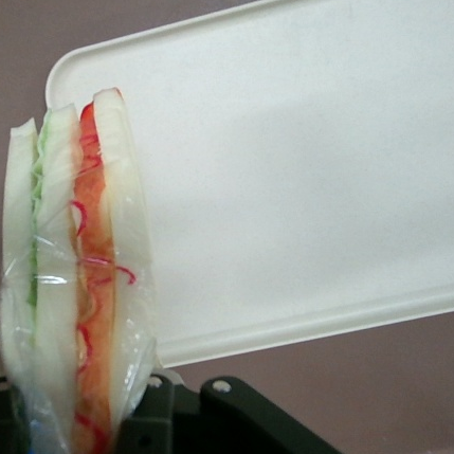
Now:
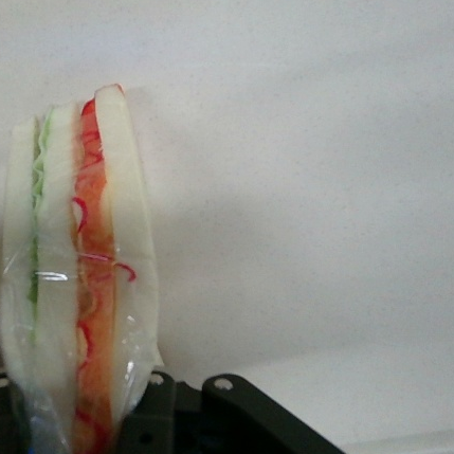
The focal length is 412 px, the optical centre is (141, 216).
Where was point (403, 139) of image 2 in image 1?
[316, 140]
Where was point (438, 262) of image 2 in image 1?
[337, 210]
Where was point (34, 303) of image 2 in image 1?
moved
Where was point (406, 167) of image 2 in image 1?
[318, 156]
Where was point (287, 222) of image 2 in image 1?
[252, 188]
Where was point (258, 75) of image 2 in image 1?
[235, 106]
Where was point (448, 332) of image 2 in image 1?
[343, 249]
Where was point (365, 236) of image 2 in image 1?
[296, 195]
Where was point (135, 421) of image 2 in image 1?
on the gripper
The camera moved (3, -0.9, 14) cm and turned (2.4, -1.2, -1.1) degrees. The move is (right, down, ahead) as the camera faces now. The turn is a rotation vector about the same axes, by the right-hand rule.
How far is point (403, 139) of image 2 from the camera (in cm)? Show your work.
Same point in image 1: (316, 140)
Lens distortion: small
Corrected for the turn = (316, 140) rotated by (-2.4, 1.2, 1.1) degrees = (326, 161)
Parallax in x = 326 - 403 = -77 px
Pixels from centre = 326 - 141 = 185 px
Depth = (focal length * move right - pixels from centre * move ahead) / parallax = (412 * 3 - 185 * 14) / (-77) = (1236 - 2590) / (-77) = -1354 / (-77) = 17.6 cm
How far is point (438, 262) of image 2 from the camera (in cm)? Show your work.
Same point in image 1: (337, 210)
Lens distortion: small
Corrected for the turn = (337, 210) rotated by (-2.4, 1.2, 1.1) degrees = (348, 231)
Parallax in x = 348 - 438 = -90 px
Pixels from centre = 348 - 141 = 207 px
Depth = (focal length * move right - pixels from centre * move ahead) / parallax = (412 * 3 - 207 * 14) / (-90) = (1236 - 2898) / (-90) = -1662 / (-90) = 18.5 cm
